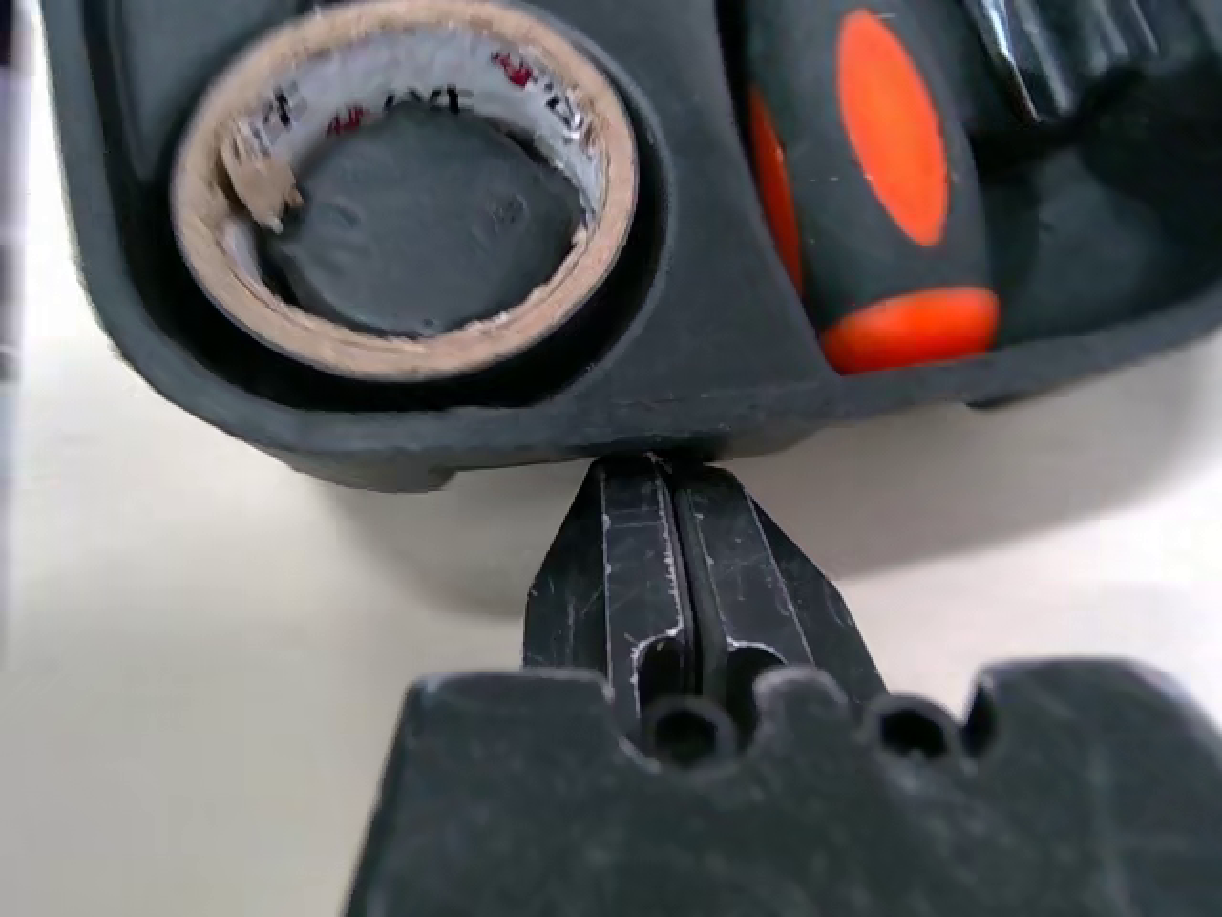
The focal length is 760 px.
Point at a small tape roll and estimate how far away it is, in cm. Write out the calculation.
Position in the image: (340, 65)
Opposite edges: (172, 191), (636, 191)
Size in pixels = 636 - 172 = 464 px
True size ≈ 5.2 cm
Depth = focal length * true size / size in pixels = 760 * 5.2 / 464 = 8.5 cm
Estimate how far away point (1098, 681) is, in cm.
5.4
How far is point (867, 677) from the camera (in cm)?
6.1
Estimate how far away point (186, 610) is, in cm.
10.2
